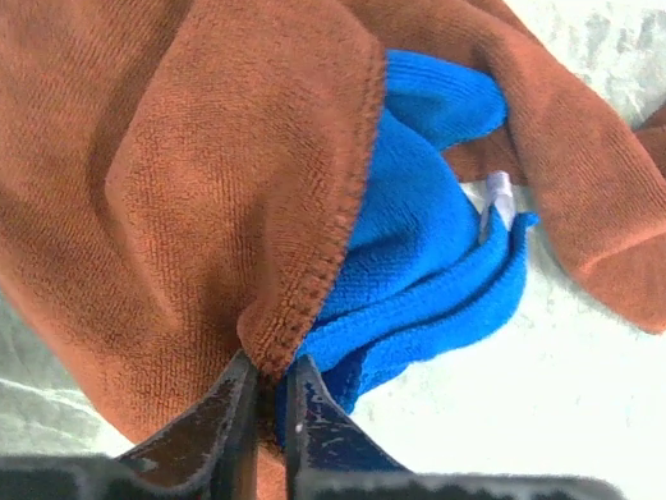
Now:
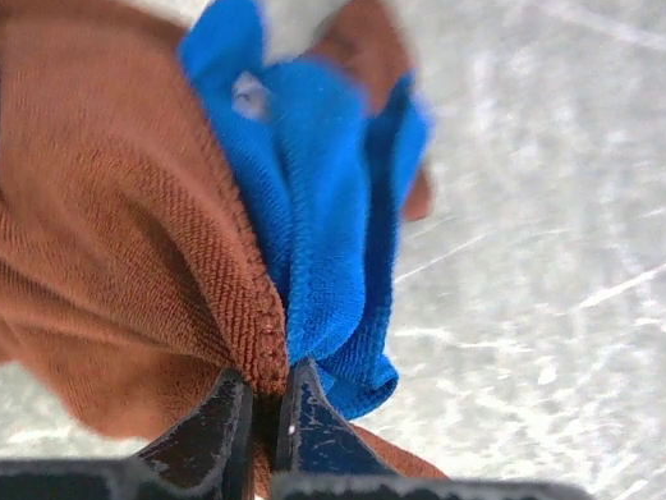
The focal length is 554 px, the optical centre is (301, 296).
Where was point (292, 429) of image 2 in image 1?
on the gripper
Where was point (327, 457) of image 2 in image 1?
on the gripper
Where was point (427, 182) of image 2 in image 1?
out of view
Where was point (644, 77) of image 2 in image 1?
out of view
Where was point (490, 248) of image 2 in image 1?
out of view
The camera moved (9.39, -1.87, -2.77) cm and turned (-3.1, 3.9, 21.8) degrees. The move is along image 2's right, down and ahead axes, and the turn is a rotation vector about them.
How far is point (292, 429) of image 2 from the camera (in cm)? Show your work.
In image 1: it moves with the camera, so can't triangulate
Depth by eye ≈ 9.1 cm
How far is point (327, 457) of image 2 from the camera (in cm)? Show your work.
In image 1: it moves with the camera, so can't triangulate
Depth by eye ≈ 7.9 cm
